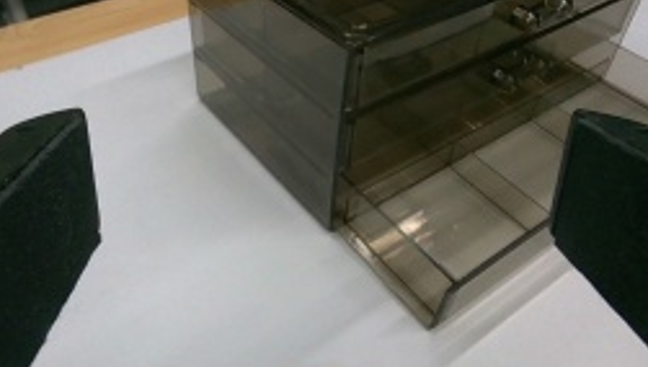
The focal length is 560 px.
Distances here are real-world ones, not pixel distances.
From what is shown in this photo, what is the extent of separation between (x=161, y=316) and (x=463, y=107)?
17.5 centimetres

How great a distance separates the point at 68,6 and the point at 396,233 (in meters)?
1.783

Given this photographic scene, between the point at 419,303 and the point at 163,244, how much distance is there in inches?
4.78

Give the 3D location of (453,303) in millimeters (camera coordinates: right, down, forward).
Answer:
(52, 49, 234)

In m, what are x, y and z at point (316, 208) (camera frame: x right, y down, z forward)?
(-0.004, 0.012, 0.276)

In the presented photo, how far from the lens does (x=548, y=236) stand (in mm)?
267

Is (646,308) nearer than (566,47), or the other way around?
(646,308)

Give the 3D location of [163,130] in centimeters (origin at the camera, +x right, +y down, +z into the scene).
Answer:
(-9.5, -3.1, 32.4)

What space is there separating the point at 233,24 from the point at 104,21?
0.230 m

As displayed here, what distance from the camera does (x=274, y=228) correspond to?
0.910 ft

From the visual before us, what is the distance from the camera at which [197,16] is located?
29.9 centimetres

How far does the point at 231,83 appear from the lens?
0.300 metres

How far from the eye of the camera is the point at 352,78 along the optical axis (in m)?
0.214

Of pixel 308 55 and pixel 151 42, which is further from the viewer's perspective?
pixel 151 42

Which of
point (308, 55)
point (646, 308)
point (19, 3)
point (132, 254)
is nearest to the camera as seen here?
point (646, 308)

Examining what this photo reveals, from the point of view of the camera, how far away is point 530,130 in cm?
34.1

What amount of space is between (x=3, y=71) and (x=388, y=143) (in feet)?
0.981

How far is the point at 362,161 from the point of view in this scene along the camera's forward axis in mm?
254

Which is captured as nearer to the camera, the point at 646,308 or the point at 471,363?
the point at 646,308

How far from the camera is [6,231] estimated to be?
0.070 metres

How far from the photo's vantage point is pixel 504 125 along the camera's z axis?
0.328 m

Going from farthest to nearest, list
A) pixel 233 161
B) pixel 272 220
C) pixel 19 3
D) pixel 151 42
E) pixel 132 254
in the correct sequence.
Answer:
pixel 19 3
pixel 151 42
pixel 233 161
pixel 272 220
pixel 132 254

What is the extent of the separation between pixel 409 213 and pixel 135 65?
213 mm
